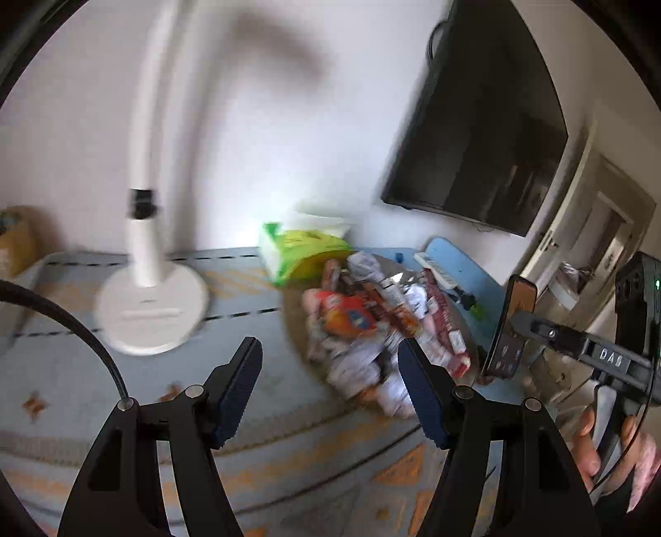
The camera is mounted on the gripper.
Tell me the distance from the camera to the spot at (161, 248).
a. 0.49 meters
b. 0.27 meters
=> b. 0.27 meters
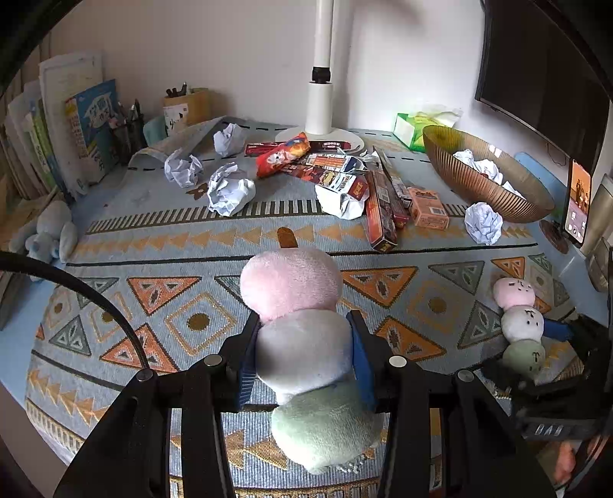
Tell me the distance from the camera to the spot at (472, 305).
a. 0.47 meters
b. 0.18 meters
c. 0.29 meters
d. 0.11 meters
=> b. 0.18 meters
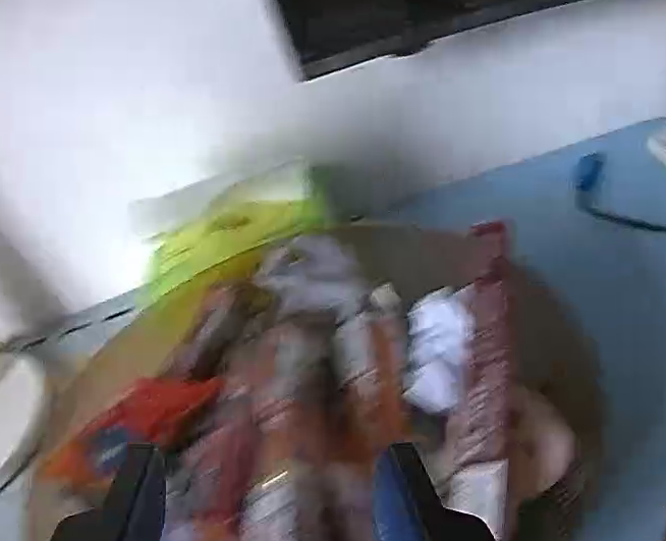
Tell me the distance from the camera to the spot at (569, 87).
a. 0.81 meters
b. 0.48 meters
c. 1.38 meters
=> b. 0.48 meters
